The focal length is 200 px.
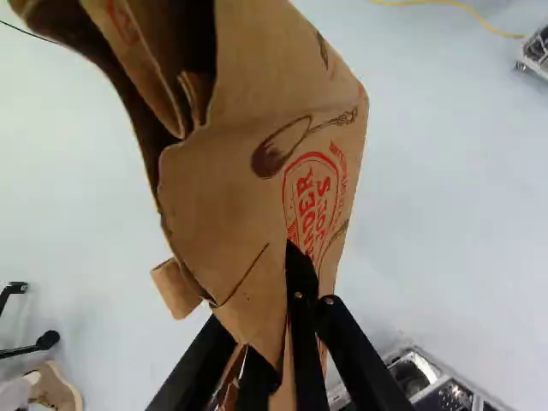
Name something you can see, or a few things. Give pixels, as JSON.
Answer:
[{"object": "bag", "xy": [235, 159]}]

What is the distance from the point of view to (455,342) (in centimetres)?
70.4

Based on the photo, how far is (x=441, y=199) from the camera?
85.2cm

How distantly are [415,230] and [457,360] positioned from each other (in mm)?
465

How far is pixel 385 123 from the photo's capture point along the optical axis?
997 millimetres

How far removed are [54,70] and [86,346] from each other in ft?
6.706

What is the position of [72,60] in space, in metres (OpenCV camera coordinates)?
(-1.617, -1.180, 1.534)

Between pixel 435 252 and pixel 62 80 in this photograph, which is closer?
pixel 435 252

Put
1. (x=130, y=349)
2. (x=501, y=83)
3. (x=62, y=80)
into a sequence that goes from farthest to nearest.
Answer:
(x=62, y=80) → (x=501, y=83) → (x=130, y=349)

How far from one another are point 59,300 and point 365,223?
1491mm

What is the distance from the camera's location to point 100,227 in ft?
3.484

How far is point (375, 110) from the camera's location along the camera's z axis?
1024 millimetres

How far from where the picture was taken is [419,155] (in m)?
0.921

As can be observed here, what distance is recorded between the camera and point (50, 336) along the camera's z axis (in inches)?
34.69

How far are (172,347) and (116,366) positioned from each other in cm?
26.8

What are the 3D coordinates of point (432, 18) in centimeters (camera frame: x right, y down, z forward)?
(88.1, -112.2, 114.5)

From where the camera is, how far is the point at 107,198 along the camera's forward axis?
1.111 meters

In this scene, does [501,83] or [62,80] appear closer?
[501,83]
